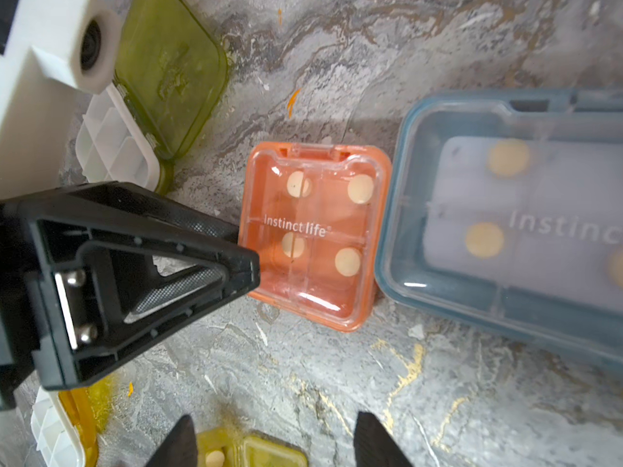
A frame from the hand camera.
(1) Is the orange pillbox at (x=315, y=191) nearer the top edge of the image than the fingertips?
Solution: Yes.
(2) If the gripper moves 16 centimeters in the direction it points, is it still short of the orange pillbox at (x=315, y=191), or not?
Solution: No
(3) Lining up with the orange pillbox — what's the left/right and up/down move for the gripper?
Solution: 1.4 centimeters right and 4.6 centimeters up, then it's aligned.
